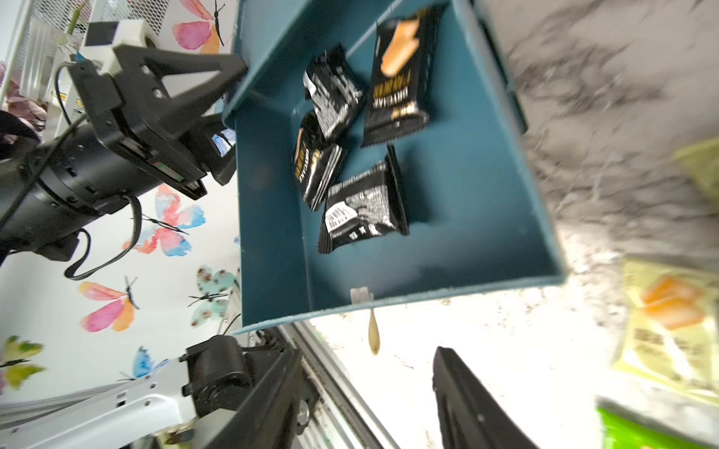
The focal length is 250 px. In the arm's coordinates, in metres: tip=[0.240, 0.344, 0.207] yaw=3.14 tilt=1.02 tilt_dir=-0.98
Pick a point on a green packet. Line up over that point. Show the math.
Green packet: at (625, 434)
Spot straight below the gripper: (506, 335)
Offset right in the picture ≈ 0.067 m
Offset up in the picture ≈ -0.053 m
Picture right, in the arm's axes = (cos(yaw), sin(yaw)) = (cos(3.14), sin(3.14)) = (-1.000, 0.002)
Picture up, in the arm's axes = (-sin(yaw), cos(yaw)) = (-0.002, -1.000)
Move = offset right × picture right + offset up × picture up = 0.067 × (-1.000, 0.002) + (-0.053) × (-0.002, -1.000) = (-0.067, 0.053) m
New position = tip + move = (0.240, 0.344) + (-0.067, 0.053) = (0.173, 0.397) m
Length of the move = √((-0.067)² + 0.053²) = 0.085 m
Lined up already (within 0.02 m)? 0.085 ≥ 0.02, so no
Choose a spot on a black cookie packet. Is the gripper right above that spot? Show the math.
Black cookie packet: at (395, 117)
Spot straight below the gripper: (506, 335)
Offset right in the picture ≈ 0.002 m
Offset up in the picture ≈ 0.122 m
Picture right, in the arm's axes = (cos(yaw), sin(yaw)) = (cos(3.14), sin(3.14)) = (-1.000, 0.002)
Picture up, in the arm's axes = (-sin(yaw), cos(yaw)) = (-0.002, -1.000)
Move = offset right × picture right + offset up × picture up = 0.002 × (-1.000, 0.002) + 0.122 × (-0.002, -1.000) = (-0.002, -0.122) m
New position = tip + move = (0.240, 0.344) + (-0.002, -0.122) = (0.238, 0.222) m
Length of the move = √((-0.002)² + (-0.122)²) = 0.122 m
Lined up (within 0.02 m)? 0.122 ≥ 0.02, so no
